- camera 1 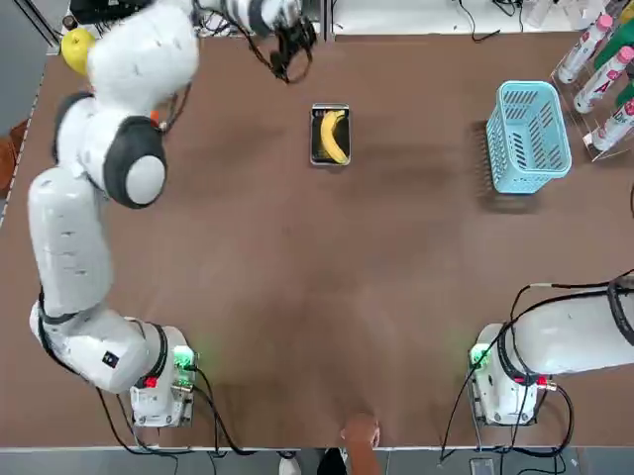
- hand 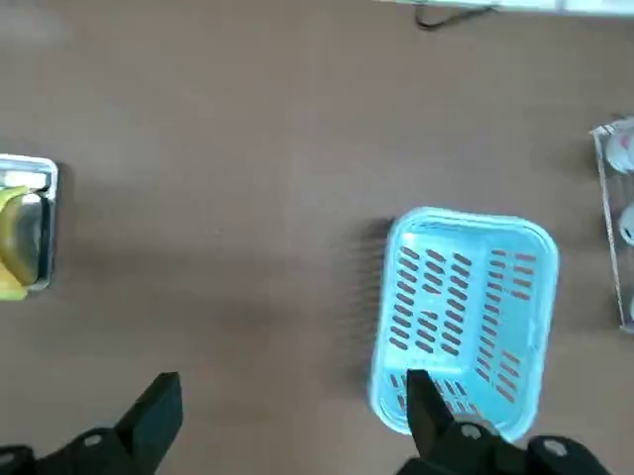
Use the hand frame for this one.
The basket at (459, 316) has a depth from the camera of 60.6 cm.
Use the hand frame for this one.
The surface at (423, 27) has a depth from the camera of 59.4 cm.
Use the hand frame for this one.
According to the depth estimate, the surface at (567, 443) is 9.0 cm from the camera.
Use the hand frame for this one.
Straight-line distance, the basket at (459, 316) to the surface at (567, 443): 54.8 cm.
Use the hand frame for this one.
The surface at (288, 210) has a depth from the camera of 60.7 cm.
